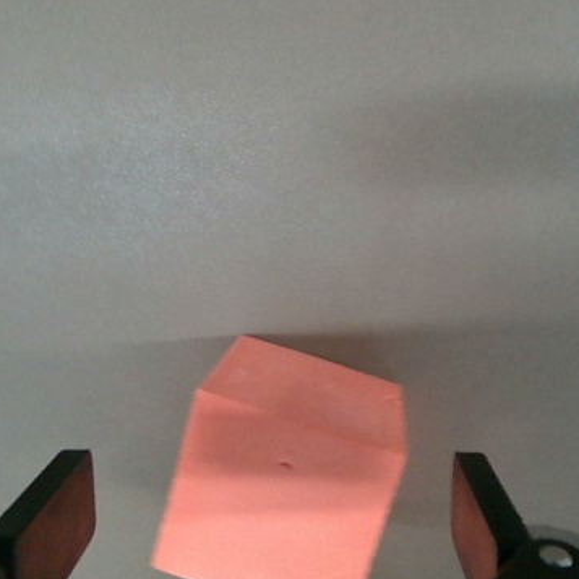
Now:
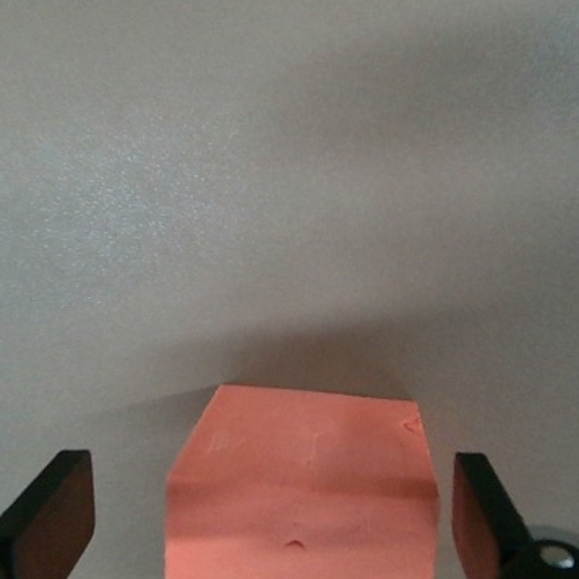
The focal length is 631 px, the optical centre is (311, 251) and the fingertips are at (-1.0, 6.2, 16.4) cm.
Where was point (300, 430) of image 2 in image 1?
[303, 383]
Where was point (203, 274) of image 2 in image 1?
[230, 241]
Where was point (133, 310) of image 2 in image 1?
[166, 261]
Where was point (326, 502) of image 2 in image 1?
[316, 439]
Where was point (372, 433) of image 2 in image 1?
[361, 399]
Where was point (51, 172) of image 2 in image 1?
[116, 135]
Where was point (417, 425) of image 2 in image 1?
[399, 401]
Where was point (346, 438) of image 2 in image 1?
[339, 398]
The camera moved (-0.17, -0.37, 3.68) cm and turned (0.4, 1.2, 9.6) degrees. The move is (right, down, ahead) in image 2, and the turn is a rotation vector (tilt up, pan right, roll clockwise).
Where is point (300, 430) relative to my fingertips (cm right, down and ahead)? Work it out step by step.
Same point in image 1: (303, 383)
Lens distortion: small
With the camera's turn undone = (303, 383) rotated by (-0.4, -1.2, -9.6) degrees = (312, 388)
Shift in y = 388 − 430 = -42 px
Pixels from centre = 388 − 251 = 137 px
Depth = (focal length × move down − pixels from centre × move ahead) / shift = (631 × (-0.37) − 137 × 3.68) / (-42) = (-233.47 − 504.16) / (-42) = -737.63 / (-42) = 17.6 cm
Right of the camera = (x − centre x) × depth / focal length = (300 − 311) × 17.6 / 631 = -0.3 cm
Down from the camera = (y − centre y) × depth / focal length = (430 − 251) × 17.6 / 631 = 5.0 cm
From the fingertips = (right, down, depth) − fingertips = (-0.3, 5.0, 17.6) − (-1.0, 6.2, 16.4) = (0.7, -1.2, 1.2) cm
Between the fingers? maybe
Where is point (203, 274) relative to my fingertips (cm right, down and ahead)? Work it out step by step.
Same point in image 1: (230, 241)
Lens distortion: small
With the camera's turn undone = (230, 241) rotated by (-0.4, -1.2, -9.6) degrees = (216, 260)
Shift in y = 260 − 274 = -14 px
Pixels from centre = 260 − 251 = 9 px
Depth = (focal length × move down − pixels from centre × move ahead) / shift = (631 × (-0.37) − 9 × 3.68) / (-14) = (-233.47 − 33.12) / (-14) = -266.59 / (-14) = 19.0 cm
Right of the camera = (x − centre x) × depth / focal length = (203 − 311) × 19.0 / 631 = -3.3 cm
Down from the camera = (y − centre y) × depth / focal length = (274 − 251) × 19.0 / 631 = 0.7 cm
From the fingertips = (right, down, depth) − fingertips = (-3.3, 0.7, 19.0) − (-1.0, 6.2, 16.4) = (-2.3, -5.5, 2.6) cm
Between the fingers? no
